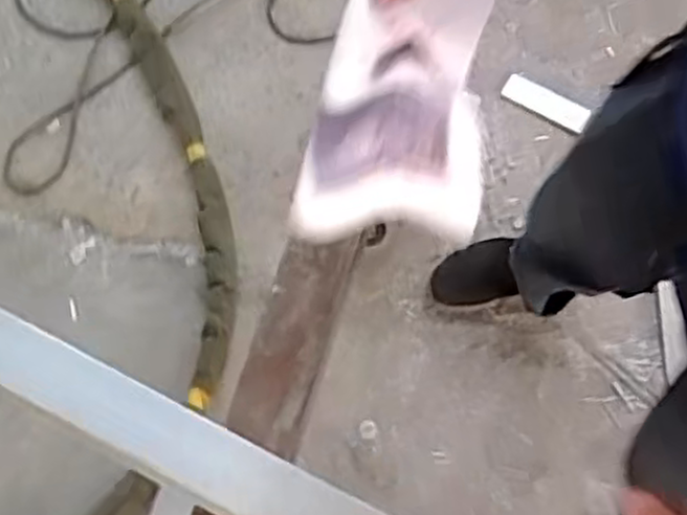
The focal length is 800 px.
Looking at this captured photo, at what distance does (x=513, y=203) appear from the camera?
140.1 cm

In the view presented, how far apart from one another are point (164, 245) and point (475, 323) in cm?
55.0

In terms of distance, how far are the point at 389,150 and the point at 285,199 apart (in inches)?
32.82

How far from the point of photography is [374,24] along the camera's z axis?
50.9 centimetres

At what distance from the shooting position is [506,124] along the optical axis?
4.766ft

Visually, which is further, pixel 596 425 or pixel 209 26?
pixel 209 26

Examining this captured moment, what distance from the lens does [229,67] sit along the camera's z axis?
58.89 inches

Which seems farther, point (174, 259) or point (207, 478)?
point (174, 259)

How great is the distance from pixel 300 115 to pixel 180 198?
26.6cm

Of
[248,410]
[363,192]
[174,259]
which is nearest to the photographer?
[363,192]

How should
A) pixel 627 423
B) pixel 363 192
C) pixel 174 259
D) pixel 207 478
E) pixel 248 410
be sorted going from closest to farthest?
pixel 363 192
pixel 207 478
pixel 248 410
pixel 627 423
pixel 174 259

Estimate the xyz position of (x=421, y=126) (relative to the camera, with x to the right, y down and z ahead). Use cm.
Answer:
(6.2, -10.3, 61.7)

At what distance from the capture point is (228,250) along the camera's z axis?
1.375m

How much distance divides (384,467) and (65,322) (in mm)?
583

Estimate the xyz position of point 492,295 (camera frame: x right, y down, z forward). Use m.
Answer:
(0.256, 0.063, 1.352)

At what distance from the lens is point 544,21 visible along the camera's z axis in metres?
1.567

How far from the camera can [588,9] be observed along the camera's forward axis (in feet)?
5.026

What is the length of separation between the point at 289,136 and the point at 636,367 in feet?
2.400

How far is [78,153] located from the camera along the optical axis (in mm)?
1463

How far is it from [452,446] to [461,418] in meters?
0.047

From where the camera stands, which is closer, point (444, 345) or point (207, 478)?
point (207, 478)

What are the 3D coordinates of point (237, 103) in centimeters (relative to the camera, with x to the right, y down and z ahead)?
(-19.2, -28.7, 148.3)

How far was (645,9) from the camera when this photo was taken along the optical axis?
1.502m
